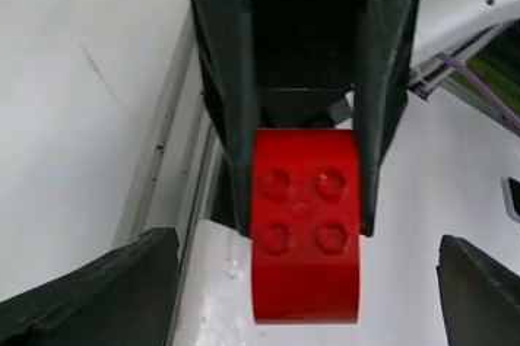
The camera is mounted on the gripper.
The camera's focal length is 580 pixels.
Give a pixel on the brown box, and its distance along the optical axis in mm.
Not in frame.

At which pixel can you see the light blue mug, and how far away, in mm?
No light blue mug in view.

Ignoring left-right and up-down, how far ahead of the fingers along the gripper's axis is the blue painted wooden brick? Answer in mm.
Not in view.

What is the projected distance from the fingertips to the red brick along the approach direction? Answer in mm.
10 mm.

